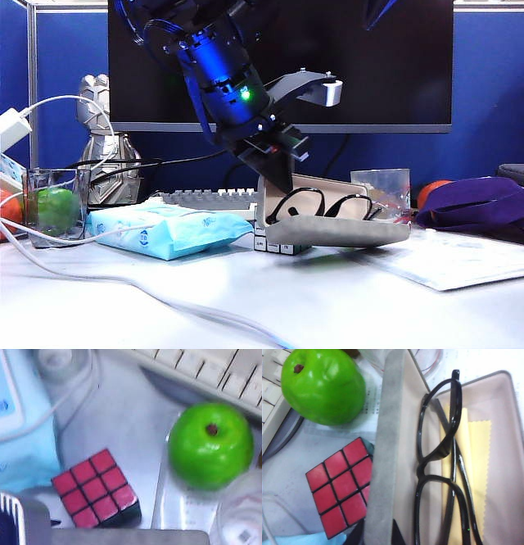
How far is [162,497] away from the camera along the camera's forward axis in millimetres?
373

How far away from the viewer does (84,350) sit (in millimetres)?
437

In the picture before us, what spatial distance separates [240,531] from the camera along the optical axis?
0.346 meters

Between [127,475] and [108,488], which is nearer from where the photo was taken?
[108,488]

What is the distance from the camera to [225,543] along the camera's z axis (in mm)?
332

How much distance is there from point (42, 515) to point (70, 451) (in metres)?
0.238

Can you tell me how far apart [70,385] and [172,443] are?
0.492 feet

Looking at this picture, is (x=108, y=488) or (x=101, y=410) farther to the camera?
(x=101, y=410)

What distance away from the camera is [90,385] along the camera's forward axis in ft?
1.400

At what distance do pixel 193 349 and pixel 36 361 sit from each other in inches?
6.50

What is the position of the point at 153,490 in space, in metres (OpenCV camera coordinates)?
(0.023, 0.044, 0.377)

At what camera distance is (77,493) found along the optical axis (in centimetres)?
32.4

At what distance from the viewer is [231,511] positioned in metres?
0.355

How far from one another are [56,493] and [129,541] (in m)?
0.136

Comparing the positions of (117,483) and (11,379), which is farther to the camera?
(11,379)

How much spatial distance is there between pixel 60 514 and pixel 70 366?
6.37 inches

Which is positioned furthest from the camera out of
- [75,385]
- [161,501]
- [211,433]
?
[75,385]

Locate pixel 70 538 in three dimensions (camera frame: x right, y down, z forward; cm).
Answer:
(-4.4, 6.6, 27.2)

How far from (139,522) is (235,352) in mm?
193

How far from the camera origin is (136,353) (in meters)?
0.400

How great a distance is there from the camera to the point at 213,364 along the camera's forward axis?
0.378 metres

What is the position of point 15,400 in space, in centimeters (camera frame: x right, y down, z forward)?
(-11.1, -4.4, 37.9)

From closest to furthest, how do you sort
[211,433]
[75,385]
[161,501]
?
[211,433], [161,501], [75,385]
